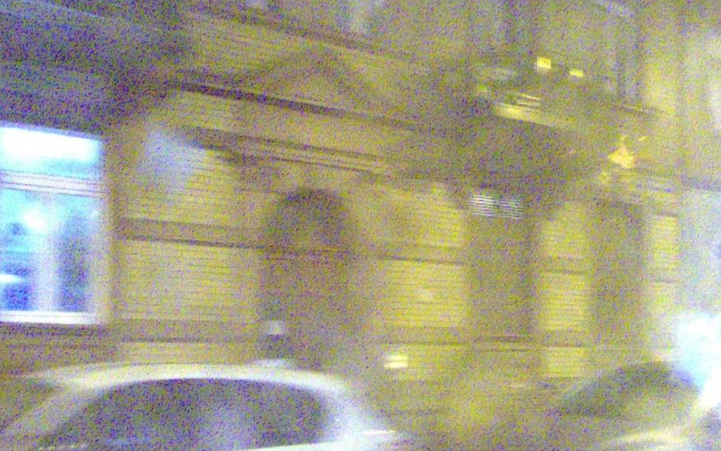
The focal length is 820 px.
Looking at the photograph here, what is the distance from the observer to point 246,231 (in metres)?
9.59

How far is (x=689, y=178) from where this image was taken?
48.2 ft

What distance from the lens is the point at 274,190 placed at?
10023 mm

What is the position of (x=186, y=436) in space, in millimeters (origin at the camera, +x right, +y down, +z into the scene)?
(-935, 1076, 4219)

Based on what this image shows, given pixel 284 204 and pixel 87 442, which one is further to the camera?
pixel 284 204

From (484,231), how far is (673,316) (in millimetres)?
4313

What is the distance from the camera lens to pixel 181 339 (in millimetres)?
9047

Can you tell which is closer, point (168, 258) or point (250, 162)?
point (168, 258)

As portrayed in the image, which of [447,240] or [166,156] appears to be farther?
[447,240]

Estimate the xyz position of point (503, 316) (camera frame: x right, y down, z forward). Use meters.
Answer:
(2.07, 1.29, 12.15)

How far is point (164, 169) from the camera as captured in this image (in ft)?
30.1

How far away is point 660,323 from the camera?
1404 centimetres

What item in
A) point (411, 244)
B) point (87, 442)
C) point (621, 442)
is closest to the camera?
point (87, 442)

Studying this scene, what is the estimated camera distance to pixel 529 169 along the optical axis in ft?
41.3

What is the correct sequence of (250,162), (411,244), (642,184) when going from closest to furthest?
(250,162) → (411,244) → (642,184)

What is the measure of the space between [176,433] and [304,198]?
6703 mm

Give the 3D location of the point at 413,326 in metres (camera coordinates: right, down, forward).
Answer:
(0.70, 1.31, 10.93)

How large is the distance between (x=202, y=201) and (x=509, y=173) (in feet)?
16.4

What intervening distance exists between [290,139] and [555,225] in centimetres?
478

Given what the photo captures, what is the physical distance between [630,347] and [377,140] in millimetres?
5834

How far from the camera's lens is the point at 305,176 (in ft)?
33.6

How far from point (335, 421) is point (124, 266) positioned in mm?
4656

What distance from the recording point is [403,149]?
11179 millimetres
